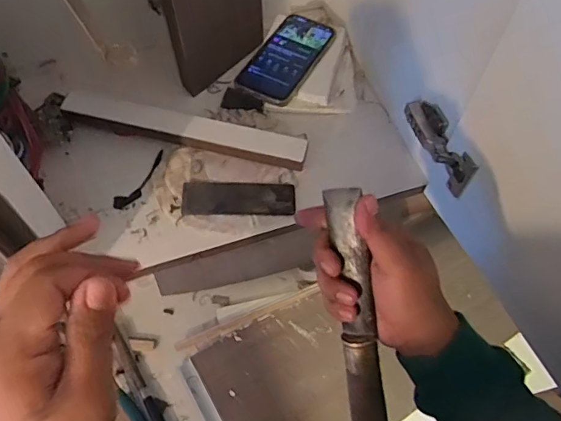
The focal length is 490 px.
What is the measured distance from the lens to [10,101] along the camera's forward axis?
0.61 meters

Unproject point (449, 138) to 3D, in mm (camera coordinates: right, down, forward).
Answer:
(185, -78, 531)

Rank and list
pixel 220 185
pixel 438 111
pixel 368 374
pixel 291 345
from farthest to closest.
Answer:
pixel 291 345, pixel 220 185, pixel 438 111, pixel 368 374

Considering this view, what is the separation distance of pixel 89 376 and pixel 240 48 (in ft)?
1.79

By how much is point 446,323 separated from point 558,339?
25.5 cm

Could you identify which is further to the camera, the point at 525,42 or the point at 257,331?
the point at 257,331

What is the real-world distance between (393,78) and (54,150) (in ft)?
1.43

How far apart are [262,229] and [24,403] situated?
356mm

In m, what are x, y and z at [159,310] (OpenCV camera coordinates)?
(-0.282, 0.234, 1.156)

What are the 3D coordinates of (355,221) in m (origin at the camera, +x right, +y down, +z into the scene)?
(0.060, 0.009, 0.389)

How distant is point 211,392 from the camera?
1.03m

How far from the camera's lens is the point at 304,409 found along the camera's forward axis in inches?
40.36

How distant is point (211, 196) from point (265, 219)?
72mm

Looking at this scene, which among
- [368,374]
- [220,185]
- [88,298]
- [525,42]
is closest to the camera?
[88,298]

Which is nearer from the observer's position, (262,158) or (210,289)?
(262,158)

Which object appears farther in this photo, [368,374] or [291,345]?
[291,345]

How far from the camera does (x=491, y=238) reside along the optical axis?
1.792ft

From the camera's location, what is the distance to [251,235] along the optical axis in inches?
22.59

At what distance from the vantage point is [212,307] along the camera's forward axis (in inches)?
45.70

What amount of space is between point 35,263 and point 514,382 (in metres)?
0.38

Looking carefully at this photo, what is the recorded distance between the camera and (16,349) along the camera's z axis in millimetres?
239

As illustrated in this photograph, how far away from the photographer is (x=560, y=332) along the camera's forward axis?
54.9cm

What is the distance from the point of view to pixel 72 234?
0.983 ft
